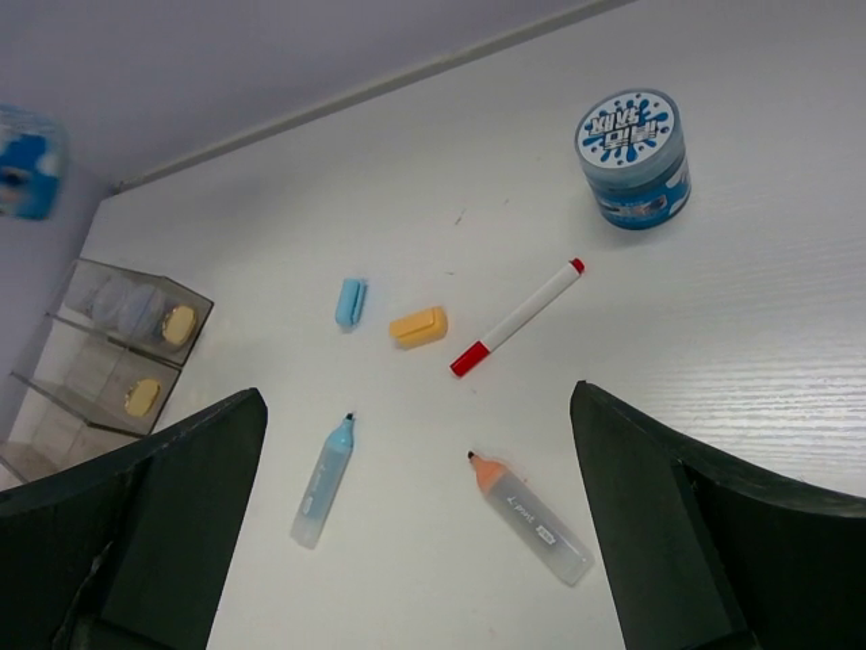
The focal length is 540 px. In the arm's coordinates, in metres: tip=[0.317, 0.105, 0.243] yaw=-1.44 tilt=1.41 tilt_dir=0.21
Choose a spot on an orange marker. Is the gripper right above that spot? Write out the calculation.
Orange marker: at (512, 500)
Spot straight below the gripper: (606, 520)
Offset right in the picture ~ -0.054 m
Offset up in the picture ~ 0.016 m
Picture right, in the arm's axes = (cos(yaw), sin(yaw)) = (cos(-1.44), sin(-1.44)) = (0.130, -0.991)
Picture up, in the arm's axes = (-sin(yaw), cos(yaw)) = (0.991, 0.130)
Move = offset right * picture right + offset up * picture up = -0.054 * (0.130, -0.991) + 0.016 * (0.991, 0.130) = (0.009, 0.056) m
Goal = tip + move = (0.317, 0.105) + (0.009, 0.056) = (0.326, 0.161) m
Length of the move = sqrt(0.009**2 + 0.056**2) = 0.057 m
Lined up (within 0.02 m)? 0.057 >= 0.02, so no
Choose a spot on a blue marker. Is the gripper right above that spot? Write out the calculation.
Blue marker: at (334, 454)
Spot straight below the gripper: (606, 520)
Offset right in the picture ~ -0.194 m
Offset up in the picture ~ 0.065 m
Picture right, in the arm's axes = (cos(yaw), sin(yaw)) = (cos(-1.44), sin(-1.44)) = (0.130, -0.991)
Picture up, in the arm's axes = (-sin(yaw), cos(yaw)) = (0.991, 0.130)
Move = offset right * picture right + offset up * picture up = -0.194 * (0.130, -0.991) + 0.065 * (0.991, 0.130) = (0.039, 0.201) m
Goal = tip + move = (0.317, 0.105) + (0.039, 0.201) = (0.356, 0.306) m
Length of the move = sqrt(0.039**2 + 0.201**2) = 0.205 m
Lined up (within 0.02 m)? 0.205 >= 0.02, so no
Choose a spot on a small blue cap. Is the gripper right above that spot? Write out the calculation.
Small blue cap: at (349, 305)
Spot straight below the gripper: (606, 520)
Offset right in the picture ~ -0.182 m
Offset up in the picture ~ 0.191 m
Picture right, in the arm's axes = (cos(yaw), sin(yaw)) = (cos(-1.44), sin(-1.44)) = (0.130, -0.991)
Picture up, in the arm's axes = (-sin(yaw), cos(yaw)) = (0.991, 0.130)
Move = offset right * picture right + offset up * picture up = -0.182 * (0.130, -0.991) + 0.191 * (0.991, 0.130) = (0.166, 0.205) m
Goal = tip + move = (0.317, 0.105) + (0.166, 0.205) = (0.483, 0.310) m
Length of the move = sqrt(0.166**2 + 0.205**2) = 0.264 m
Lined up (within 0.02 m)? 0.264 >= 0.02, so no
